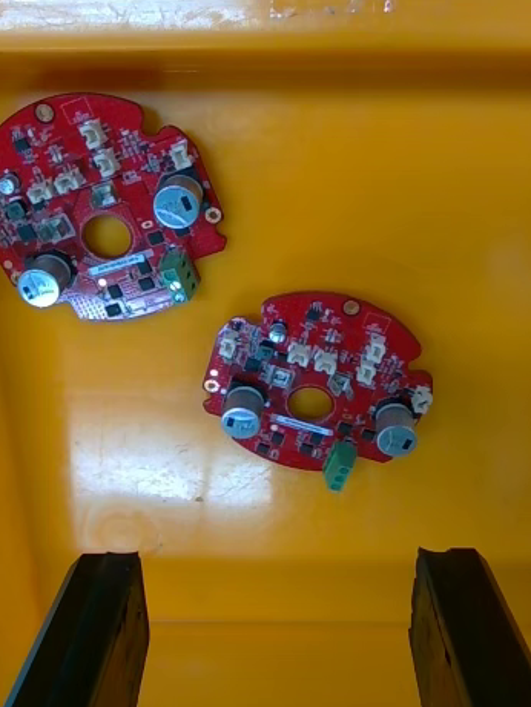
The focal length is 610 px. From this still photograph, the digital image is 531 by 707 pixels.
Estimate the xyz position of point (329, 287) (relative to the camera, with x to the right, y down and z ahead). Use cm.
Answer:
(2.6, -2.7, 24.4)

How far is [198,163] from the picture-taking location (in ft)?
0.704

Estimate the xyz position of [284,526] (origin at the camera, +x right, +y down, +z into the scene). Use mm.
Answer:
(9, 82, 299)

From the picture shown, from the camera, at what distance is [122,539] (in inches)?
12.14

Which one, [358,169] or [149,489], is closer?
[358,169]

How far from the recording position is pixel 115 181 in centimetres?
21.9

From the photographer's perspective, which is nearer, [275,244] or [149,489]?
[275,244]

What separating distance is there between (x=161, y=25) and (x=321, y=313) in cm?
12.0

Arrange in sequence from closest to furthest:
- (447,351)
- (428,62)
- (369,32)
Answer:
(369,32) → (428,62) → (447,351)

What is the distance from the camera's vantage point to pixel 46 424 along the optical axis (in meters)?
0.281

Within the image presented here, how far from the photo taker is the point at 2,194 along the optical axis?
8.70 inches

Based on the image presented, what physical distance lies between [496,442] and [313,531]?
9.6cm

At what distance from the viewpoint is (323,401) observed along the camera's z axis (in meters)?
0.261

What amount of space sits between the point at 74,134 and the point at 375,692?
282 mm

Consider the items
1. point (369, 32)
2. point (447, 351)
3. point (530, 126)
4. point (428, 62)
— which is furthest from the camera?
point (447, 351)

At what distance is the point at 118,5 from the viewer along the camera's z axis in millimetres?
146

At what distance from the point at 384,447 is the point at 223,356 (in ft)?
0.245

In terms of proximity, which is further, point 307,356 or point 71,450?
point 71,450

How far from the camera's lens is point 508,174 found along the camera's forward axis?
219mm

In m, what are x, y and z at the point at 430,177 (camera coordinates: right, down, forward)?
(0.063, -0.067, 0.222)

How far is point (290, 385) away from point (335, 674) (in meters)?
0.154

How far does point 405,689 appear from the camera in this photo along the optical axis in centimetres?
30.0

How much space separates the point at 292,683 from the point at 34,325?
208mm
